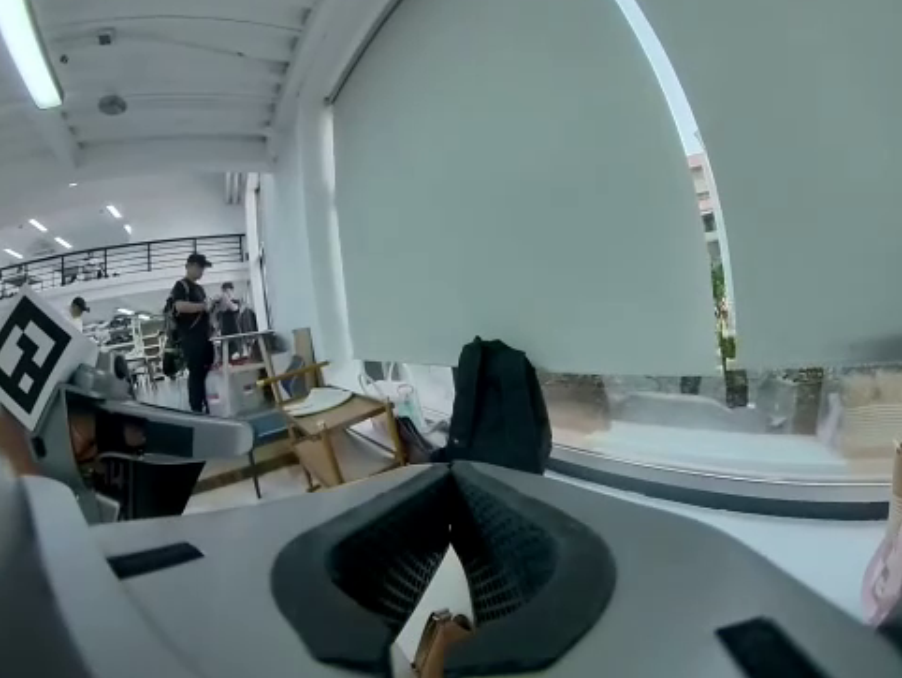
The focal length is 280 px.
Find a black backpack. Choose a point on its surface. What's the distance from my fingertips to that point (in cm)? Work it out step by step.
Where the fingertips would meet: at (443, 455), depth ≈ 10.7 cm
Black backpack: at (498, 418), depth ≈ 77.6 cm
Ahead = object depth - fingertip depth = 77.6 - 10.7 = 66.9 cm
Right of the fingertips ≈ 11.3 cm
Down from the fingertips ≈ 22.0 cm
Total distance = √(ahead² + right² + down²) = √(66.9² + 11.3² + 22.0²) = 71.3 cm
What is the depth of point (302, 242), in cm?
162.3
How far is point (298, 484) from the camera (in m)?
1.509
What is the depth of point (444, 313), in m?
1.027
